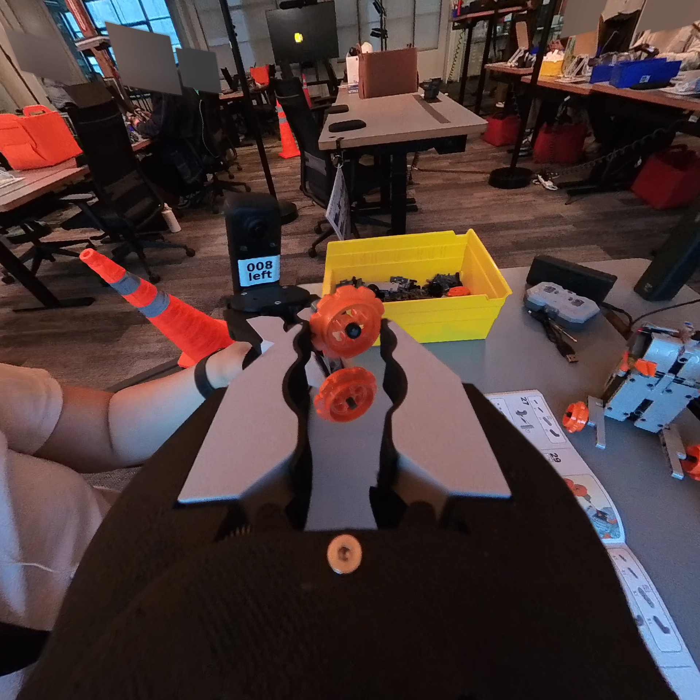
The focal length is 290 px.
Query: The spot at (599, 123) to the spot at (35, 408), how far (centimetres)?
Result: About 407.8 cm, straight-line.
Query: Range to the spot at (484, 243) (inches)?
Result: The depth is 83.7 in.
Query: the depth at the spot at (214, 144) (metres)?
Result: Depth: 2.783 m.
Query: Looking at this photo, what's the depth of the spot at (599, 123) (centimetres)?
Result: Around 265.4 cm.
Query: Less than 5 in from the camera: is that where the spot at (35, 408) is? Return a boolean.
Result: False
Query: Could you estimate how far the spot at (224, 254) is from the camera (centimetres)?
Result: Roughly 239.4 cm from the viewpoint.
